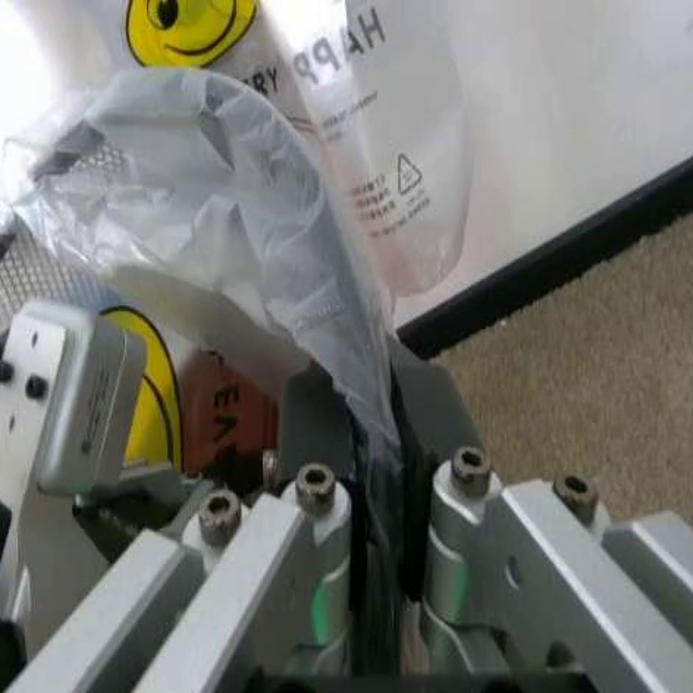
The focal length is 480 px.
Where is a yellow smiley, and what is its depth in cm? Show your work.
Location: (171, 33)
Opposite edges: (127, 33), (244, 33)
Size in pixels = 244 - 127 = 117 px
Physical size ≈ 8.5 cm
Depth = focal length * physical size / size in pixels = 480 * 8.5 / 117 = 34.9 cm
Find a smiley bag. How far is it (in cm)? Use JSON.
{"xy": [360, 72], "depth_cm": 25.4}
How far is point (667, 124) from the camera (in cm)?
42.4
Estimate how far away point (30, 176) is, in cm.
17.3
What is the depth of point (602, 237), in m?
0.474
